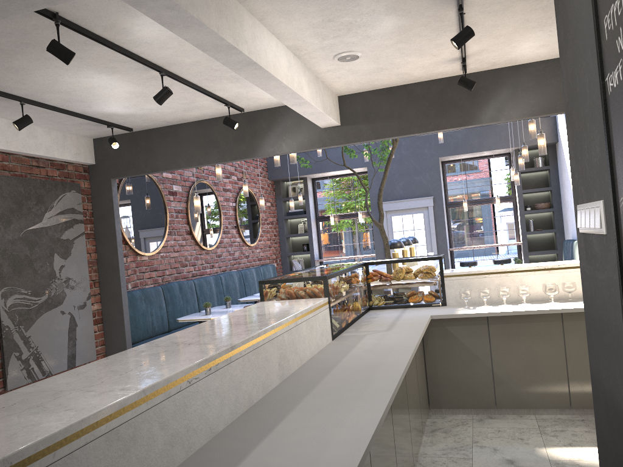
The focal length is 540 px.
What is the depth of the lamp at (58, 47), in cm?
314.8
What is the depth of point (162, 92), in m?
4.16
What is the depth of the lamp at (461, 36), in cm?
354.6
